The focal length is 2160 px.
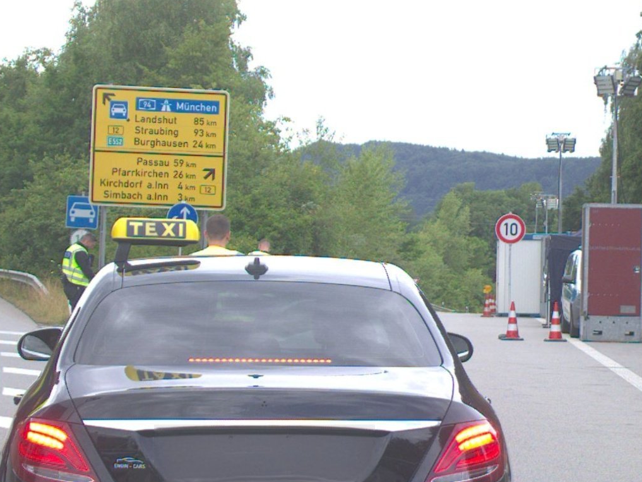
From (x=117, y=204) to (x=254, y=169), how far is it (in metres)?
6.46

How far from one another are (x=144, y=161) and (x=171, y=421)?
46.3 metres

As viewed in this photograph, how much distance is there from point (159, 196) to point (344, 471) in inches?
1821

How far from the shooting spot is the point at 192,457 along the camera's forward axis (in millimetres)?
6590

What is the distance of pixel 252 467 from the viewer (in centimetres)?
704

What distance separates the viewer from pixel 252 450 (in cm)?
695

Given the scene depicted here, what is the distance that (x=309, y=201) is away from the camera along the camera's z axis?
64.1 meters

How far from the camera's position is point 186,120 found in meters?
53.1

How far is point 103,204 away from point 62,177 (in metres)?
15.4

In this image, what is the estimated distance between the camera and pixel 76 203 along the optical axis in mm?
63804

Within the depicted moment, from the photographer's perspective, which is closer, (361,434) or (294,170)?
(361,434)

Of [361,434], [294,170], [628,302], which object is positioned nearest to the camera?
[361,434]

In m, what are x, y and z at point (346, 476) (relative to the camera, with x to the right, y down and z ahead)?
(0.08, 0.76, 7.05)

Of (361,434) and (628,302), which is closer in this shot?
(361,434)

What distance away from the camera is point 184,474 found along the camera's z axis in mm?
6715

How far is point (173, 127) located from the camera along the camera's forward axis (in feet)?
174

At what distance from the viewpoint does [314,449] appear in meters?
6.96

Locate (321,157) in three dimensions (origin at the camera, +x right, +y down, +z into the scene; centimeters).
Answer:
(2, -276, 7236)

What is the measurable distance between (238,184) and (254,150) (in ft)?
33.2

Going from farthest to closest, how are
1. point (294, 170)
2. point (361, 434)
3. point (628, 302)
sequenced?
point (294, 170) > point (628, 302) > point (361, 434)

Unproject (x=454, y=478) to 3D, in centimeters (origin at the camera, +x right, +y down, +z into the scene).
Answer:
(43, 77, 702)

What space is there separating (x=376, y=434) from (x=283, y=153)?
192 ft
